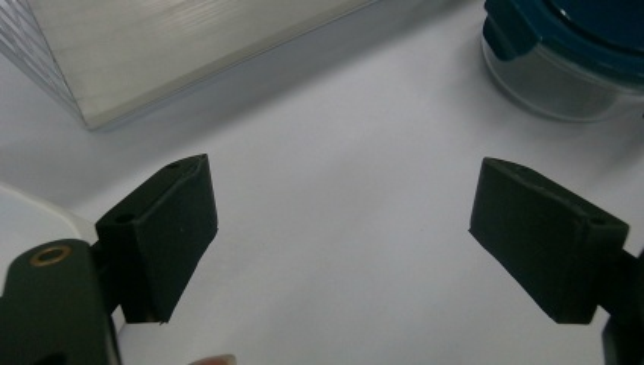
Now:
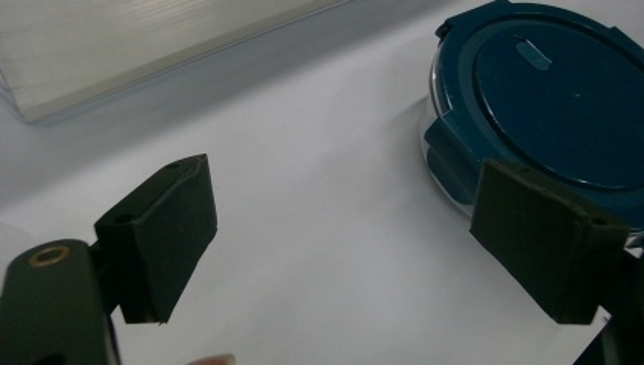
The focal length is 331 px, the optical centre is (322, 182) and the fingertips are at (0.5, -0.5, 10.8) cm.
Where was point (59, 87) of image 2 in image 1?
[117, 96]
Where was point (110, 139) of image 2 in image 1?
[162, 141]
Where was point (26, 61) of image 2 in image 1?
[87, 74]
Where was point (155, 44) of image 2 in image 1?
[198, 53]
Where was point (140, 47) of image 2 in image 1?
[185, 56]
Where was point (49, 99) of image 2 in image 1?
[108, 108]
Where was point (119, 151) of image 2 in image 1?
[170, 152]
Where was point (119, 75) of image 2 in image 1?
[168, 82]
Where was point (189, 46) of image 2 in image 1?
[230, 52]
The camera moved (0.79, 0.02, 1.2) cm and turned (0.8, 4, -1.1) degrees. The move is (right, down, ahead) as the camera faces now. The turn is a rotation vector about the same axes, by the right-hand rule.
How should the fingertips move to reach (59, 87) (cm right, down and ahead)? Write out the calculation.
Same point in image 1: (117, 96)
Lens distortion: small
Corrected for the turn = (117, 96) rotated by (-0.8, -4, 1.1) degrees = (86, 93)
Shift in x = 86 - 59 = 27 px
Pixels from centre = 86 - 322 = -236 px
Depth = (focal length · move right - pixels from centre · move ahead) / shift = (331 · 0.79 - (-236) · 1.2) / 27 = (261.49 - (-283.2)) / 27 = 544.69 / 27 = 20.2 cm
Right of the camera ≈ -16.2 cm
Down from the camera ≈ -5.9 cm
From the fingertips = (right, down, depth) - fingertips = (-16.2, -5.9, 20.2) - (0.5, -0.5, 10.8) = (-16.7, -5.4, 9.4) cm
Between the fingers? no
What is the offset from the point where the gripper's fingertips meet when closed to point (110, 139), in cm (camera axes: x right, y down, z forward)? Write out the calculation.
Same point in image 1: (162, 141)
Lens distortion: small
Corrected for the turn = (162, 141) rotated by (-0.8, -4, 1.1) degrees = (134, 141)
Shift in x = 134 - 110 = 24 px
Pixels from centre = 134 - 322 = -188 px
Depth = (focal length · move right - pixels from centre · move ahead) / shift = (331 · 0.79 - (-188) · 1.2) / 24 = (261.49 - (-225.6)) / 24 = 487.09 / 24 = 20.3 cm
Right of the camera = (x - centre x) · depth / focal length = (110 - 322) · 20.3 / 331 = -13.0 cm
Down from the camera = (y - centre y) · depth / focal length = (139 - 182) · 20.3 / 331 = -2.6 cm
From the fingertips = (right, down, depth) - fingertips = (-13.0, -2.6, 20.3) - (0.5, -0.5, 10.8) = (-13.5, -2.1, 9.5) cm
Between the fingers? no
